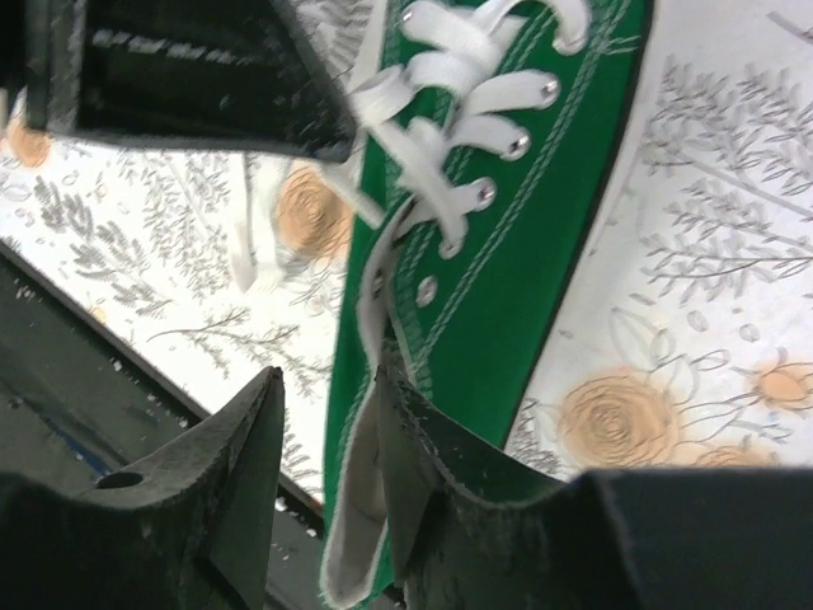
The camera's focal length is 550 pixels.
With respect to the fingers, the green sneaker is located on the right.
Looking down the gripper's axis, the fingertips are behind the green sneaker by 74mm.
